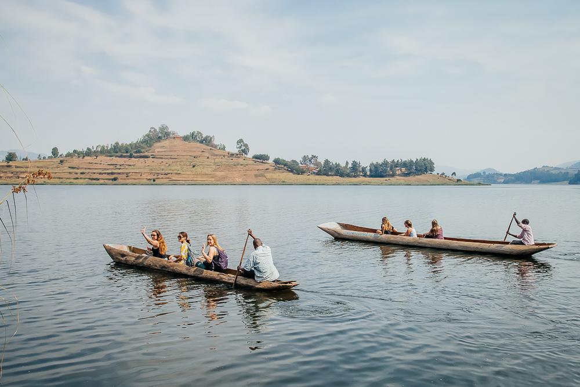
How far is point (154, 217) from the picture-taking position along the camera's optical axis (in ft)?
150

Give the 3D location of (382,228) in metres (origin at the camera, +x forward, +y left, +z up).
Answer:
(28.88, -6.32, -2.42)

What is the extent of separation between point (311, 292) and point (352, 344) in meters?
5.42

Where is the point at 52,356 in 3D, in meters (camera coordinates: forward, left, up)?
(10.20, 5.73, -3.93)

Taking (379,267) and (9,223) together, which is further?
(9,223)

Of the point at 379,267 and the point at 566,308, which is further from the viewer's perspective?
the point at 379,267

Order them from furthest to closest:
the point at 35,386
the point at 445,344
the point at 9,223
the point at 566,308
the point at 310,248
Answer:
the point at 9,223 → the point at 310,248 → the point at 566,308 → the point at 445,344 → the point at 35,386

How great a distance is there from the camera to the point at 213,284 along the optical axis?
17359mm

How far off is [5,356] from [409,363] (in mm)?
9613

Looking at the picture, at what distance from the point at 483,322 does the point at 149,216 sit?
40532mm

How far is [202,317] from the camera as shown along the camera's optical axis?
1328 cm

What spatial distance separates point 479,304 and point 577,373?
5.15 m

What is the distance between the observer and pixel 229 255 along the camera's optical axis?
2492 centimetres

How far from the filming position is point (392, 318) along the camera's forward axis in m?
13.0

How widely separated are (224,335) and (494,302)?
30.6ft

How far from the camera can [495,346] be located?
10.6 meters

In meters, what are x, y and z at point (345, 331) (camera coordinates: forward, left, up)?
(11.90, -1.56, -3.87)

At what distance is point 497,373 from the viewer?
30.0ft

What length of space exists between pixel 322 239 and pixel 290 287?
15.9m

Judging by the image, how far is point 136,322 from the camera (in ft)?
41.6

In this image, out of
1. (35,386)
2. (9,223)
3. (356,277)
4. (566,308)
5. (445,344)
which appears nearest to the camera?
(35,386)

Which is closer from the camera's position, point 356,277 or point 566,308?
point 566,308

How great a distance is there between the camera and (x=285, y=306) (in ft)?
47.5
